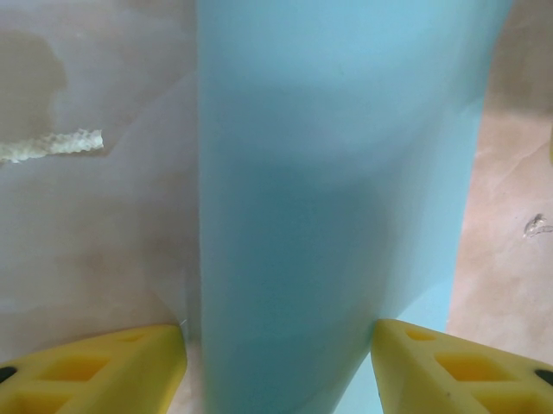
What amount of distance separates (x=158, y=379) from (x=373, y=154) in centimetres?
7.7

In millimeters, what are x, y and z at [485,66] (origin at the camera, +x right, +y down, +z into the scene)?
(59, -40, 93)

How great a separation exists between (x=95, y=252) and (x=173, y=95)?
0.039 metres

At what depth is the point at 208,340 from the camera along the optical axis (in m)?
0.091

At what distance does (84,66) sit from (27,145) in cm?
1.9

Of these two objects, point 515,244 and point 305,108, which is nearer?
point 305,108

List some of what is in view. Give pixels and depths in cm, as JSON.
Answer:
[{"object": "sheet", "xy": [337, 172], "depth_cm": 8.7}]

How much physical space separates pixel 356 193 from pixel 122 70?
62 millimetres

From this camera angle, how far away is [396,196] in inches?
3.70

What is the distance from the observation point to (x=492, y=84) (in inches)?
3.75

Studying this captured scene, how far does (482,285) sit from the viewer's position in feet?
0.389

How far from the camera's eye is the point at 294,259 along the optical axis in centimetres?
9.0

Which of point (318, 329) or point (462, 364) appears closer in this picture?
point (462, 364)

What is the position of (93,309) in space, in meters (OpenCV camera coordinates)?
(-0.042, 0.024, 0.081)

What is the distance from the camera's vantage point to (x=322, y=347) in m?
0.100

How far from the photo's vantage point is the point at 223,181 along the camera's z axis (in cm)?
8.0

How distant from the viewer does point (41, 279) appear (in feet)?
0.247

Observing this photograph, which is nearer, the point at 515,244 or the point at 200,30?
the point at 200,30
